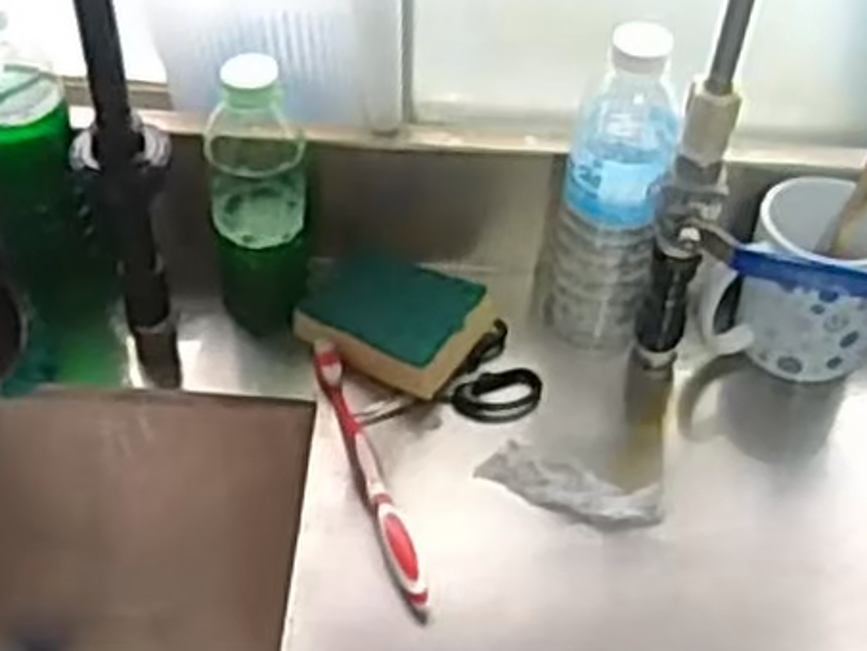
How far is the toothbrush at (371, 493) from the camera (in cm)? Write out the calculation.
Edges: (319, 340), (426, 620)
Real size across the line of sight ≈ 16.8 cm
Size in pixels = √((426 - 319)² + (620 - 340)²) = 300 px
Focal length ≈ 1330 px
Distance = focal length · real size / size in pixels = 1330 · 16.8 / 300 = 74.5 cm
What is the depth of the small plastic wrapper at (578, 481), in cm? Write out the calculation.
Edges: (475, 466), (662, 519)
Real size across the line of sight ≈ 10.9 cm
Size in pixels = √((662 - 475)² + (519 - 466)²) = 194 px
Distance = focal length · real size / size in pixels = 1330 · 10.9 / 194 = 74.7 cm
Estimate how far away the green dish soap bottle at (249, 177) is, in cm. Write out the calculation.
Edges: (242, 53), (273, 334)
Real size across the line of sight ≈ 16.5 cm
Size in pixels = √((273 - 242)² + (334 - 53)²) = 283 px
Distance = focal length · real size / size in pixels = 1330 · 16.5 / 283 = 77.5 cm
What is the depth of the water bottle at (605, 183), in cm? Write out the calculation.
Edges: (650, 21), (577, 345)
Real size across the line of sight ≈ 19.2 cm
Size in pixels = √((650 - 577)² + (345 - 21)²) = 332 px
Distance = focal length · real size / size in pixels = 1330 · 19.2 / 332 = 76.9 cm
